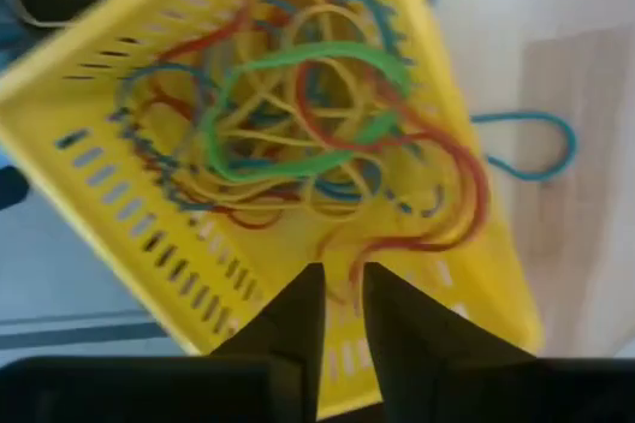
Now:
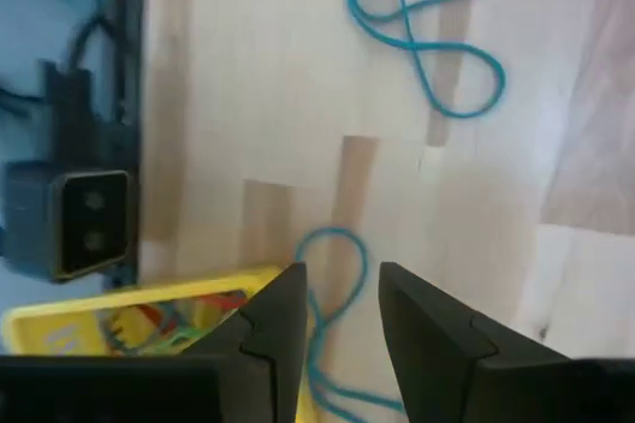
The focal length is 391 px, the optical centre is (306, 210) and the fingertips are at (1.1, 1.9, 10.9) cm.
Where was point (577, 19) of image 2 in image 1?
out of view
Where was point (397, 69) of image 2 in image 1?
out of view
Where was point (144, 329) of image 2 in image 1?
[173, 128]
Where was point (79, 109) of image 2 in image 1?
out of view
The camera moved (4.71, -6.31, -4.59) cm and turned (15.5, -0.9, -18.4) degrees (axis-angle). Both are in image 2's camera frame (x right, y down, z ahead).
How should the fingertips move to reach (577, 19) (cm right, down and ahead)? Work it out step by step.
In image 1: out of view, so can't triangulate
Depth by eye ≈ 14.8 cm
Right of the camera ≈ 10.4 cm
Down from the camera ≈ -7.3 cm
Offset = (right, down, depth) - fingertips = (10.4, -7.3, 14.8) - (1.1, 1.9, 10.9) = (9.3, -9.2, 3.9) cm
Would the fingertips close on that exact spot? no
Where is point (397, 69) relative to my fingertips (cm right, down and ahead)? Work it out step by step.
In image 1: out of view, so can't triangulate
Depth by eye ≈ 16.3 cm
Right of the camera = (x - centre x) * depth / focal length = (397 - 306) * 16.3 / 391 = 3.8 cm
Down from the camera = (y - centre y) * depth / focal length = (69 - 210) * 16.3 / 391 = -5.9 cm
Offset = (right, down, depth) - fingertips = (3.8, -5.9, 16.3) - (1.1, 1.9, 10.9) = (2.7, -7.8, 5.4) cm
Would the fingertips close on that exact spot? no
